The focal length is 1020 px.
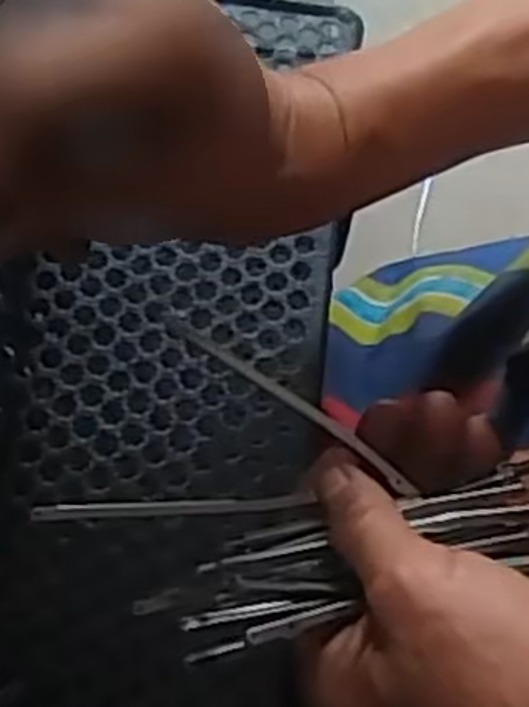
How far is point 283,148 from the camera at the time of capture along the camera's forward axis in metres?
0.286

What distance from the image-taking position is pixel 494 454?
0.335 m

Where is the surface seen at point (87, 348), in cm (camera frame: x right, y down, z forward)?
(-6.7, -0.2, 38.3)

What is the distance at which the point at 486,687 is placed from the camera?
0.264m

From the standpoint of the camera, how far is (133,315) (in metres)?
0.389

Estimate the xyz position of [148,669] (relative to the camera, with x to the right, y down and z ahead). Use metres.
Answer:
(-0.038, 0.100, 0.342)

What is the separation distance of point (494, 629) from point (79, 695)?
0.464ft

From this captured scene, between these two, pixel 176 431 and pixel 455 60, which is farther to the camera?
pixel 176 431

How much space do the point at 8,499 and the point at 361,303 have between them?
241 mm

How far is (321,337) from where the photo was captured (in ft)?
1.266

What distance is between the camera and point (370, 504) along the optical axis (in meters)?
0.308

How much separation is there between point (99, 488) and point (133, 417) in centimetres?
2.8

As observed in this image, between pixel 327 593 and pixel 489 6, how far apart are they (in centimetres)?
18.9

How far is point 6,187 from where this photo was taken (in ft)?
0.878

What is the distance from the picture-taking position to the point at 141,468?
370mm

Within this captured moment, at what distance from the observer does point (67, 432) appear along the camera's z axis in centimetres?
37.2

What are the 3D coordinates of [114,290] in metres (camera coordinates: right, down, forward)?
(-0.058, -0.024, 0.392)

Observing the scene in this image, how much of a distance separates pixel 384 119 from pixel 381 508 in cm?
11.5
